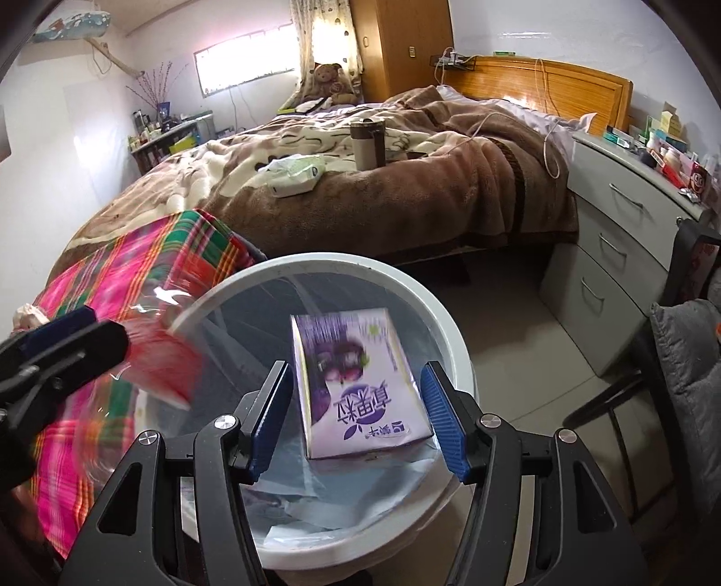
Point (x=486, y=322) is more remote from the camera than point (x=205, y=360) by 0.545 m.
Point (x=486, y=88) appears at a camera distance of 1.078 m.
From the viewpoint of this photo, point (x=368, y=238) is 0.544 m away.
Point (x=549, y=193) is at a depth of 0.536 m.
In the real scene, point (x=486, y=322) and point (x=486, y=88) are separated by 1.322 m, point to point.
